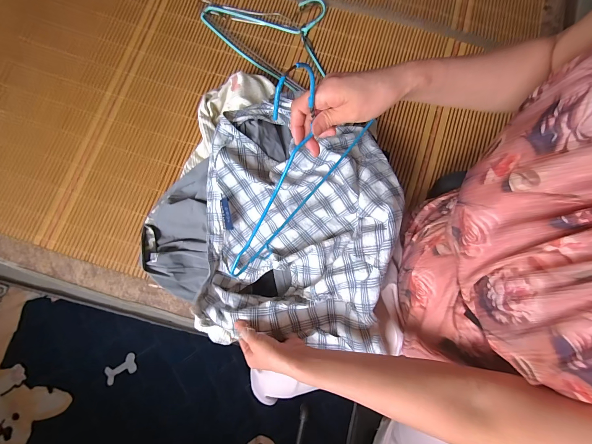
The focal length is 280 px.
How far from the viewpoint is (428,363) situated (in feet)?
1.08

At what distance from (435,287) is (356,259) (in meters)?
0.11

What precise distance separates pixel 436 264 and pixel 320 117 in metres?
0.24

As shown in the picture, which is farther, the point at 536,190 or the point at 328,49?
the point at 328,49

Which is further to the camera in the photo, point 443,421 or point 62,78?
point 62,78

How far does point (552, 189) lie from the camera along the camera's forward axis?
0.681 ft

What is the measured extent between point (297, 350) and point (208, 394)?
28.17 inches

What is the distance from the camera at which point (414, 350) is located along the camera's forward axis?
433mm

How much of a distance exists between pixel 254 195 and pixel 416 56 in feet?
1.60

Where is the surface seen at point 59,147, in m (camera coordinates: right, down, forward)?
(-0.477, -0.150, 0.568)

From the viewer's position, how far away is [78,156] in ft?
1.86

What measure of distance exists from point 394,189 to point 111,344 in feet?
3.31

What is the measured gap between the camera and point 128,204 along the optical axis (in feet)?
1.82

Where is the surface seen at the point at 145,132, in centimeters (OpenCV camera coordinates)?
(-31.0, -18.5, 57.8)

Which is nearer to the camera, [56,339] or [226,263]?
[226,263]

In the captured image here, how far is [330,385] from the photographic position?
351 millimetres

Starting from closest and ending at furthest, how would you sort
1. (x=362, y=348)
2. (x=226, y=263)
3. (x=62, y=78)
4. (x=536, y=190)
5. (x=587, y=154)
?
(x=587, y=154)
(x=536, y=190)
(x=362, y=348)
(x=226, y=263)
(x=62, y=78)

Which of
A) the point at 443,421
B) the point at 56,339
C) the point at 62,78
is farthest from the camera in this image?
the point at 56,339

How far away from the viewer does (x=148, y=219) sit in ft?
1.73

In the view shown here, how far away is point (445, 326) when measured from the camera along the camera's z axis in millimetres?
355

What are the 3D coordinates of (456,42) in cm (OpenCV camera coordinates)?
(34.9, -39.0, 61.2)

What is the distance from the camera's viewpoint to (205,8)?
0.62 metres

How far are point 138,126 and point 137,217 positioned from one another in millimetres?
191
